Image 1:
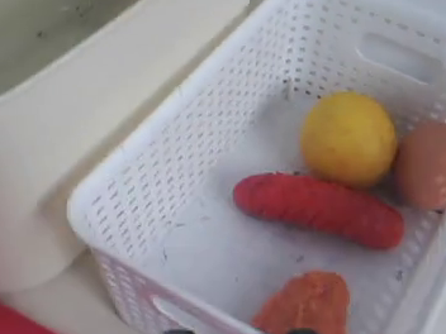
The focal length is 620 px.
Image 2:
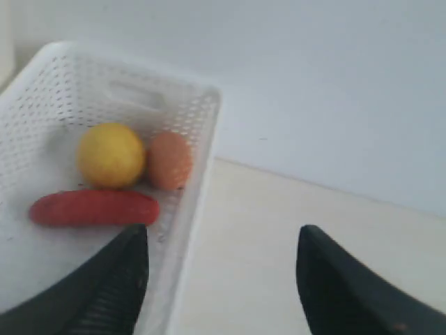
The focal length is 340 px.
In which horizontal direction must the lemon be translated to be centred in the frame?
right

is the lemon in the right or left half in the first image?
right

